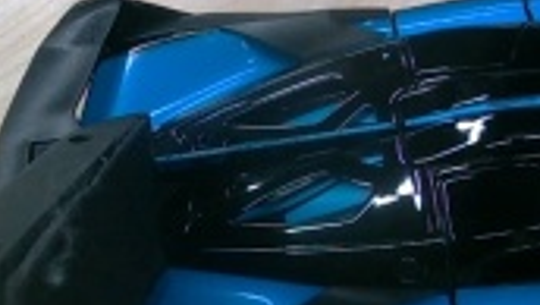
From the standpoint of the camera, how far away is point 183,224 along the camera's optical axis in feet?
0.326

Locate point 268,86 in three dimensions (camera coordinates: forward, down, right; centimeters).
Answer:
(11.2, -1.1, 0.0)

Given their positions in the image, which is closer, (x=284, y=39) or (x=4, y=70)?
(x=284, y=39)

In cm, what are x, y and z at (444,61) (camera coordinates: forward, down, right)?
(10.5, -1.4, 2.8)

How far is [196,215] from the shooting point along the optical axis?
0.329 ft

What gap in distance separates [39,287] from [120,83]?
0.191ft

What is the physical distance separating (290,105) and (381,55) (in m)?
0.017

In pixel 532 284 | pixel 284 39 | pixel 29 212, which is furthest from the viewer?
pixel 284 39

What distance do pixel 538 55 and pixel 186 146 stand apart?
0.186 ft

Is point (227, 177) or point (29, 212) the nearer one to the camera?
point (29, 212)

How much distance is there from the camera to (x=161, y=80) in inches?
4.63

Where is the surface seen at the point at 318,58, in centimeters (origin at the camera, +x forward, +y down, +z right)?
(11.3, -1.6, 0.8)

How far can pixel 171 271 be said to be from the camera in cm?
9.8

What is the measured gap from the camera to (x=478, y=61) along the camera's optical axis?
0.339ft

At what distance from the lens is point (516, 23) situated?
0.110 m

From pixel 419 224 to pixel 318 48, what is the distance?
0.119ft

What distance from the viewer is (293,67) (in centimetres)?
11.4

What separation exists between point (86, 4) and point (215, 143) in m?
0.036

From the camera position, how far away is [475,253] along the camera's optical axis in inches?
3.75

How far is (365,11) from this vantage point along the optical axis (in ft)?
0.398

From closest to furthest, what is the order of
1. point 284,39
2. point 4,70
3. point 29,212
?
1. point 29,212
2. point 284,39
3. point 4,70
